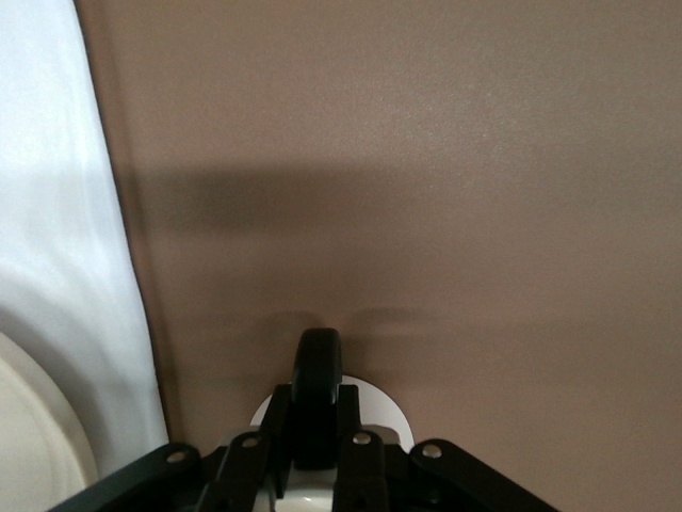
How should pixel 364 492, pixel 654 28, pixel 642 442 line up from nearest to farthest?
pixel 364 492, pixel 654 28, pixel 642 442

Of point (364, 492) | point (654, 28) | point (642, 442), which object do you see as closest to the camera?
point (364, 492)

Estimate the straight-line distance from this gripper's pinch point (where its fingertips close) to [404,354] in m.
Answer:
0.060

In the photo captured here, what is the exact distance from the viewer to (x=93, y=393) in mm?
209

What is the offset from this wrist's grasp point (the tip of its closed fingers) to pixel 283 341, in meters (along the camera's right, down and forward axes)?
(-0.019, -0.018, 0.042)

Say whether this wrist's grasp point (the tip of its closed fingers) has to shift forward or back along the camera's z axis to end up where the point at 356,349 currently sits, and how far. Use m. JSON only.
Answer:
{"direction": "forward", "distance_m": 0.042}

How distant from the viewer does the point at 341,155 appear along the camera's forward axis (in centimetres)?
18.5

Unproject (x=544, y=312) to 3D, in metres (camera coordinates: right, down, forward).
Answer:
(0.097, 0.026, 0.199)

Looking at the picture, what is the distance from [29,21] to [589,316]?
11.16 inches

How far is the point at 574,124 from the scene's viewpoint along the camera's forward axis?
18.0 cm

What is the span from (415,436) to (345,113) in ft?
0.543

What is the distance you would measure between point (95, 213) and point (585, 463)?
0.278m

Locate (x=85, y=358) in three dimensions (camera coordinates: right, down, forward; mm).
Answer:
(-130, 51, 205)

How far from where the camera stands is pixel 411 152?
184 millimetres

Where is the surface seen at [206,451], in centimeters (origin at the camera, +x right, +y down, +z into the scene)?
(-7.4, 10.5, 22.1)

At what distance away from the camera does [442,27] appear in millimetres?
172

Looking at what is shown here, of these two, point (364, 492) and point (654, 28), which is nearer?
point (364, 492)

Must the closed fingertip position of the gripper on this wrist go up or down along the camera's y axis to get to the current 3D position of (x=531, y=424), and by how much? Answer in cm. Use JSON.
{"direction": "down", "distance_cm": 2.7}

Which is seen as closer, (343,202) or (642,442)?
(343,202)

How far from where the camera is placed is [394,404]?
210mm

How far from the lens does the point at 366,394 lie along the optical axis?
0.204 m

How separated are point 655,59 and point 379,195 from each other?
12.9cm

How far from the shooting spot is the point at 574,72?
0.175 m

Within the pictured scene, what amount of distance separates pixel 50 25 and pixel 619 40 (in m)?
0.240

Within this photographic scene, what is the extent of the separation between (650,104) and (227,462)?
0.702 feet

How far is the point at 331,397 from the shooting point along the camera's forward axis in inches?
5.51
